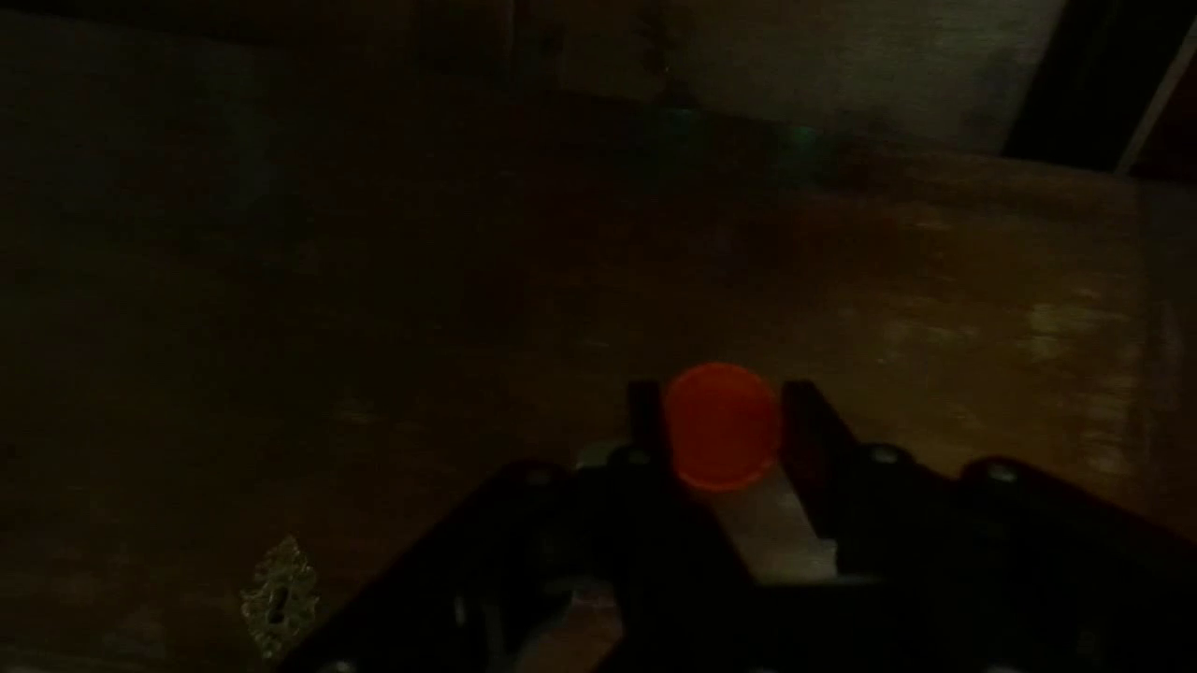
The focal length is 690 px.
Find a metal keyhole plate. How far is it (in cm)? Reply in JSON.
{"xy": [278, 598], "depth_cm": 34.1}
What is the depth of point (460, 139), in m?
0.39
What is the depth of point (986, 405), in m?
0.36
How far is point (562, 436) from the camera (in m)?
0.36
